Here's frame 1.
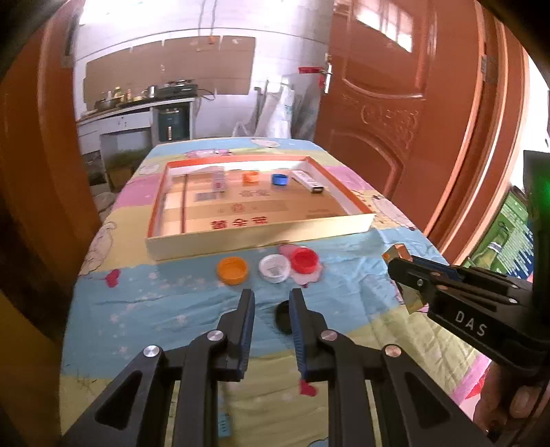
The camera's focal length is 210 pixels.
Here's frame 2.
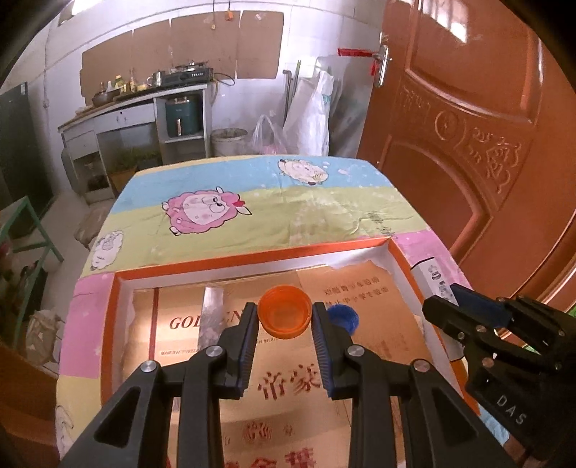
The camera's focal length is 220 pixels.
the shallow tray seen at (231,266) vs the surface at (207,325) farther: the shallow tray seen at (231,266)
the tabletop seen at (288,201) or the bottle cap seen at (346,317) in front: the bottle cap
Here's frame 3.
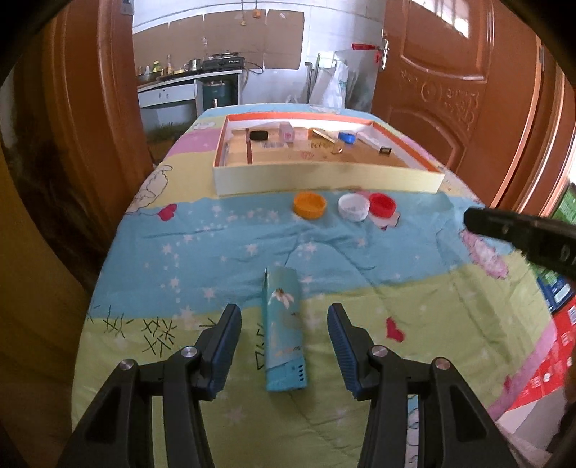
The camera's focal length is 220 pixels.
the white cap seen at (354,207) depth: 20.4 cm
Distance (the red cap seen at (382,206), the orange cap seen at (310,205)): 8.1 cm
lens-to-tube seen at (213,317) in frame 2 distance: 16.3 cm
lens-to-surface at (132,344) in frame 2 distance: 15.2 cm
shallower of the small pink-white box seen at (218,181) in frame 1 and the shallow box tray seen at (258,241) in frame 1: the shallow box tray
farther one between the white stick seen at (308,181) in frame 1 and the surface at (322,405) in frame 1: the white stick seen at (308,181) in frame 1
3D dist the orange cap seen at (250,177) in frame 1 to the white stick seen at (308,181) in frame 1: 10.4 cm
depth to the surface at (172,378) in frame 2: 6.5 cm
